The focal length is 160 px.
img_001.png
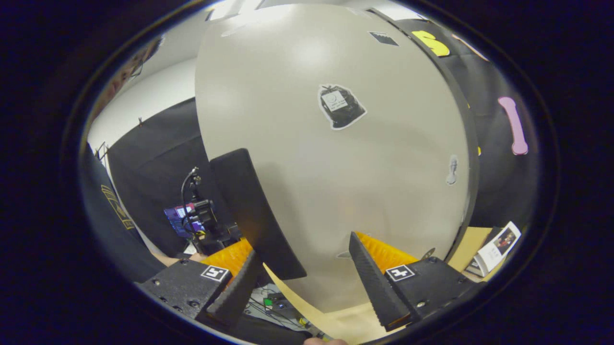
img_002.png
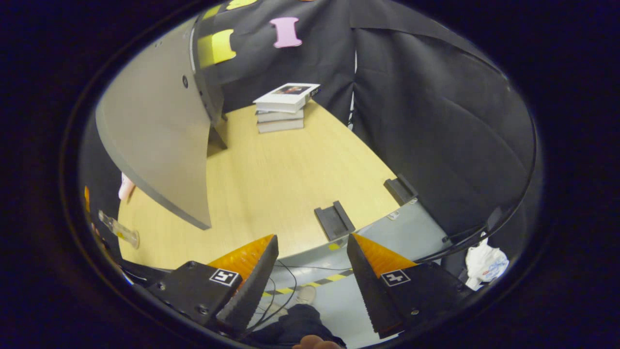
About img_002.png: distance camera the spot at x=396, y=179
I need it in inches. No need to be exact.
13 inches
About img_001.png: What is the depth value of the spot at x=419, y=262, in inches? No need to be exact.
3 inches
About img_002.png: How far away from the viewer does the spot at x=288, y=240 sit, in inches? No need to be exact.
11 inches
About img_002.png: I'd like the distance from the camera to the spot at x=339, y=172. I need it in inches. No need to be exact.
15 inches
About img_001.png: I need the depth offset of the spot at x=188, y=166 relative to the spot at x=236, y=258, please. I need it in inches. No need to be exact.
33 inches
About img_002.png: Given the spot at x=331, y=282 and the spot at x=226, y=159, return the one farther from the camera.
The spot at x=331, y=282
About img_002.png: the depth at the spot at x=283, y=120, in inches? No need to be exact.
19 inches
